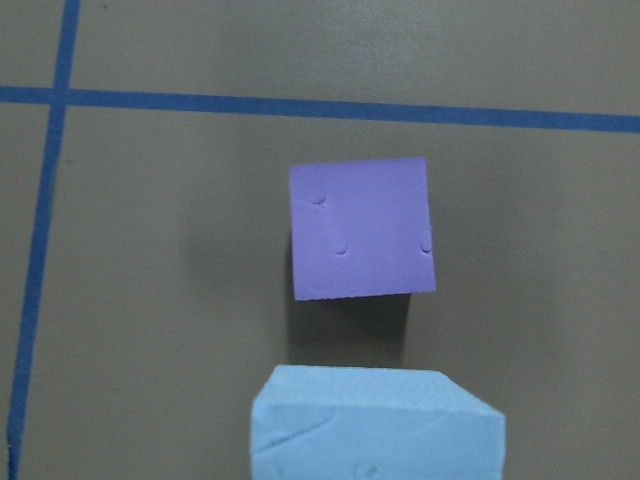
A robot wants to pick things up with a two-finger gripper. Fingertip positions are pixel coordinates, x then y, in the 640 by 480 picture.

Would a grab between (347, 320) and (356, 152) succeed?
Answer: Yes

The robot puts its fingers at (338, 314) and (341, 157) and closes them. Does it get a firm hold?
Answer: Yes

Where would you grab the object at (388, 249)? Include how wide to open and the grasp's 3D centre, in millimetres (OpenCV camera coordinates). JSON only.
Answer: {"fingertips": [[275, 238], [440, 228]], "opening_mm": 83, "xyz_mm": [19, -2, 232]}

